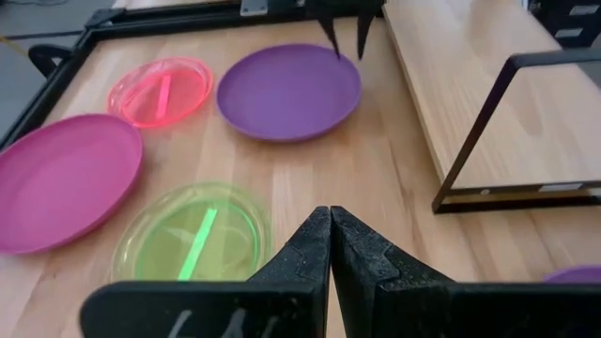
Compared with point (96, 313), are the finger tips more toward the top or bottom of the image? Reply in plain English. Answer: The finger tips are closer to the top edge than point (96, 313).
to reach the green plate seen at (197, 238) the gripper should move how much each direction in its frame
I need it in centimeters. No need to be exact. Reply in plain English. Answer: To get to the green plate seen at (197, 238): 12cm to the left, 12cm down and 17cm forward.
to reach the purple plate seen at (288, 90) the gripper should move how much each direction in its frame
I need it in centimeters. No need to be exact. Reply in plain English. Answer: To get to the purple plate seen at (288, 90): 3cm to the left, 2cm up and 36cm forward.
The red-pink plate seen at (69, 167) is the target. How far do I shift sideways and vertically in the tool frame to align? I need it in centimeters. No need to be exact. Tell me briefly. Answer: Move the gripper 31cm to the left and 7cm down.
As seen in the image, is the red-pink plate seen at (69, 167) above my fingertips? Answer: Yes.
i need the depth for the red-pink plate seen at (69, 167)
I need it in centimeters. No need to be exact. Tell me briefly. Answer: About 38cm.
